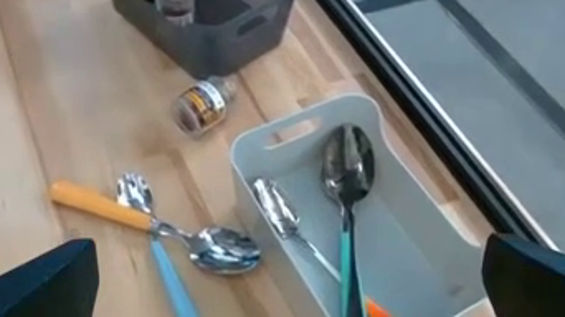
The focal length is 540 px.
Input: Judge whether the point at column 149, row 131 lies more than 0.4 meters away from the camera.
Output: yep
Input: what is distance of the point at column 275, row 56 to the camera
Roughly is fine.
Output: 59 centimeters
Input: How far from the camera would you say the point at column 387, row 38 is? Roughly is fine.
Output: 190 centimeters
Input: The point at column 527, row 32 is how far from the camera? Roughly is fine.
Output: 202 centimeters
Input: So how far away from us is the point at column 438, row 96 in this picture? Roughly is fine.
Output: 175 centimeters
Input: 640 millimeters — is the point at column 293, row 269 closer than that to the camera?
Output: yep
